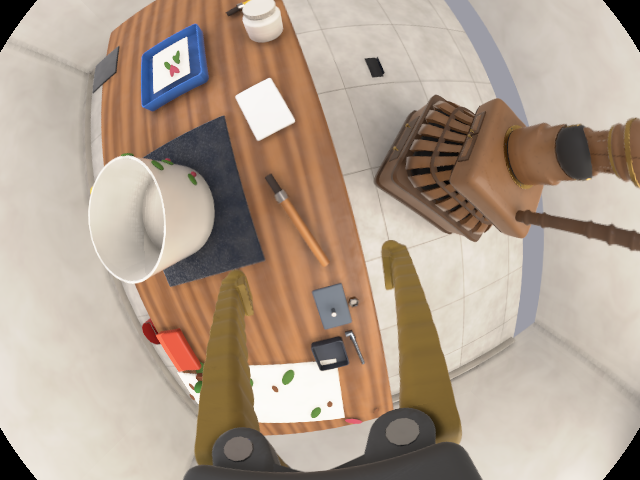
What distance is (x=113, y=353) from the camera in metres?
0.948

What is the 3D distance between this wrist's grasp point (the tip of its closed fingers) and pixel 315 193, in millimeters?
259

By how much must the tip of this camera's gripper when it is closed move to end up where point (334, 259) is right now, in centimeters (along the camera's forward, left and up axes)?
(25.2, -3.7, -0.7)

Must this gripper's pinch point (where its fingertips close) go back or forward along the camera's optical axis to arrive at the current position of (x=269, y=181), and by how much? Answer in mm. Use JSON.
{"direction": "forward", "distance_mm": 196}

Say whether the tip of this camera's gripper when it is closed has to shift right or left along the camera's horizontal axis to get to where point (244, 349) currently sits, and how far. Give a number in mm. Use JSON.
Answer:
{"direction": "left", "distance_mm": 42}

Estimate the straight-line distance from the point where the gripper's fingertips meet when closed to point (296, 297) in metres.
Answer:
0.287

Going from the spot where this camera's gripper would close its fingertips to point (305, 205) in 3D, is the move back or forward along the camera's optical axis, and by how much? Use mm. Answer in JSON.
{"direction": "forward", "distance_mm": 228}

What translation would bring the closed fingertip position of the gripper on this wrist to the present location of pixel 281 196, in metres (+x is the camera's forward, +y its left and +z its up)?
(0.196, 0.070, 0.120)

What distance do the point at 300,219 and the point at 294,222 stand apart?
0.044 ft

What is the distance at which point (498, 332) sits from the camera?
144.8 centimetres

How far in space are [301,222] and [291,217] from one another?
0.022 meters

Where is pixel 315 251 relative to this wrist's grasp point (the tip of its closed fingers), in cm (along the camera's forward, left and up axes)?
(22.6, 0.4, 1.2)

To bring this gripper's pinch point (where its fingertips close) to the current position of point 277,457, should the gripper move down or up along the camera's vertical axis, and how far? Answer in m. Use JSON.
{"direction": "down", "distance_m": 0.029}

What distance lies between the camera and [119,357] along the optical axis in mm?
987

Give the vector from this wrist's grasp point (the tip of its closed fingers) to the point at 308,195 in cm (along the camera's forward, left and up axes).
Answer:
(22.4, 1.8, 12.7)

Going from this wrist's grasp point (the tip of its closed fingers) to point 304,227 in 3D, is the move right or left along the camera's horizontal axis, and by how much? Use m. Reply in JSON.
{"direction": "left", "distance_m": 0.026}

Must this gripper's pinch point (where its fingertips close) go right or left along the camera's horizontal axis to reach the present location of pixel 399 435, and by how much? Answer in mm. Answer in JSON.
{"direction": "right", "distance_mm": 26}

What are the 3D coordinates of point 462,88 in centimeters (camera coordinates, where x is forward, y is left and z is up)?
(106.2, -97.5, 103.7)

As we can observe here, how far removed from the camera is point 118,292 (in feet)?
3.869

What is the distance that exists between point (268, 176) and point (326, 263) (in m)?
0.214
